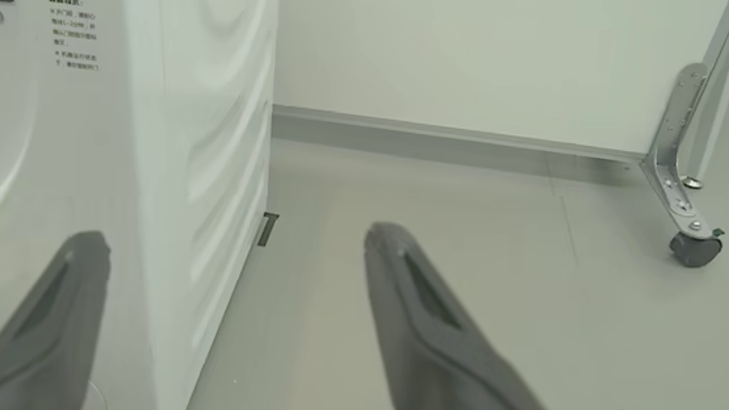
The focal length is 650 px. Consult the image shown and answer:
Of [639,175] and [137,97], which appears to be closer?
[137,97]

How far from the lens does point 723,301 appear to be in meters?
0.964

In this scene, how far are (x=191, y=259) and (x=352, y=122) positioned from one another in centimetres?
57.3

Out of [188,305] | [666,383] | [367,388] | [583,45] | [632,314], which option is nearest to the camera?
[188,305]

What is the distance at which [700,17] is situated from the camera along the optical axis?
994mm

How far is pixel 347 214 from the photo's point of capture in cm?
99.6

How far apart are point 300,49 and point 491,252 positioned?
1.377 feet

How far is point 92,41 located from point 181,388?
0.392 metres

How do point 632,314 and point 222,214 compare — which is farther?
point 632,314

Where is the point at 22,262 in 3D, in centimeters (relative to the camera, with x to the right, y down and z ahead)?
(-26.9, 4.8, 48.8)

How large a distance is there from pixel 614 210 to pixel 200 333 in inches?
27.69

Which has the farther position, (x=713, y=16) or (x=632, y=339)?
(x=713, y=16)

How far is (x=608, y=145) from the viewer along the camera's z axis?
1.115 m

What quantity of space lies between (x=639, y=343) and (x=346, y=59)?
556 millimetres

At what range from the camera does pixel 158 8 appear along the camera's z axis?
1.307 feet

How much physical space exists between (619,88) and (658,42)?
0.274 ft

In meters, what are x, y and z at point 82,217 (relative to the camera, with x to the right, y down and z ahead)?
(-0.203, 0.011, 0.453)

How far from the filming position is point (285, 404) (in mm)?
723

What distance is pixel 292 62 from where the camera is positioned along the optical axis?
1.040 metres

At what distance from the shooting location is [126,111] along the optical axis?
0.397 m

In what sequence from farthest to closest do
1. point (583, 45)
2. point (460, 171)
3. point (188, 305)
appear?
point (460, 171) > point (583, 45) > point (188, 305)

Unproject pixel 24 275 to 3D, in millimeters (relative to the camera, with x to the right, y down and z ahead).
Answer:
(-274, 60, 499)

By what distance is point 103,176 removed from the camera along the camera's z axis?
0.429m
